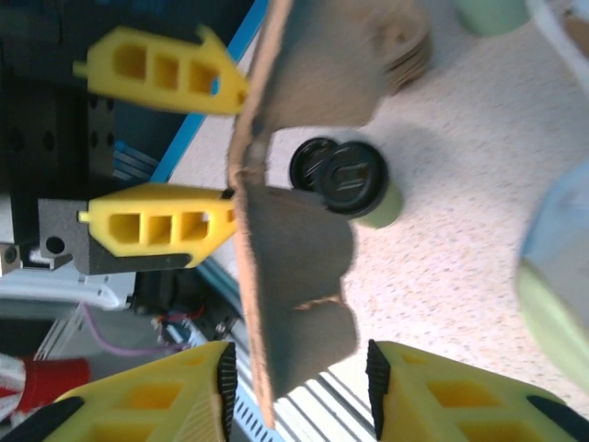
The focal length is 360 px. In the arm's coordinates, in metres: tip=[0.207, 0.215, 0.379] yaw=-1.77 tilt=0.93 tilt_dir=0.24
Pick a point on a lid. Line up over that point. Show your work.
Lid: pixel (352, 175)
Where the gripper would land: (468, 354)
Offset right in the image ≈ -0.073 m
Offset up in the image ≈ 0.183 m
Image right, in the arm's axes = (cos(yaw), sin(yaw)) = (cos(-1.77), sin(-1.77)) = (-0.198, -0.980)
Image up, in the arm's axes = (-sin(yaw), cos(yaw)) = (0.980, -0.198)
Move = offset right * image right + offset up * image up = -0.073 * (-0.198, -0.980) + 0.183 * (0.980, -0.198) = (0.194, 0.035) m
Target = tip + move = (0.207, 0.215) + (0.194, 0.035) = (0.401, 0.250) m
Distance to move = sqrt(0.194^2 + 0.035^2) = 0.197 m
Lined up already (within 0.02 m)? 0.197 >= 0.02, so no
